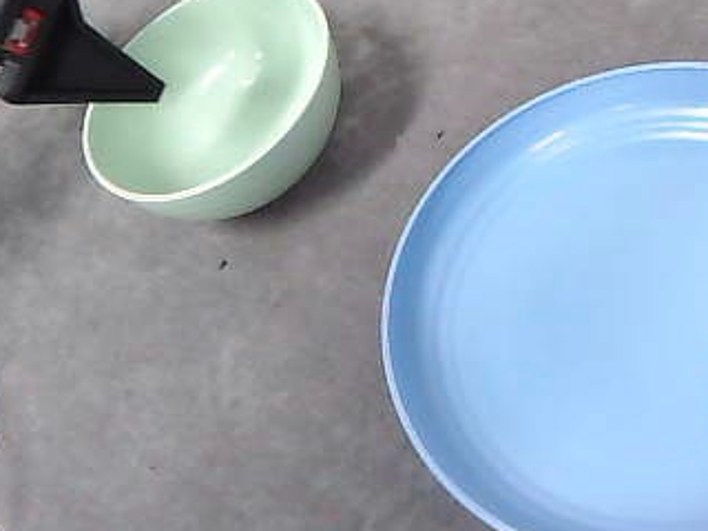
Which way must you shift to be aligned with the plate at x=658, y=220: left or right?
Right.
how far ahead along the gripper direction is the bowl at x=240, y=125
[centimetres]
38.9 centimetres.
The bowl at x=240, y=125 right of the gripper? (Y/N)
N.
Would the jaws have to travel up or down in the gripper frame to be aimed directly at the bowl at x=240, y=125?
Down.
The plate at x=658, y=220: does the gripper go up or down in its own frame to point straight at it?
Down.
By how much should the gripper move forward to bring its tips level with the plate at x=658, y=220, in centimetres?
25.1 centimetres.
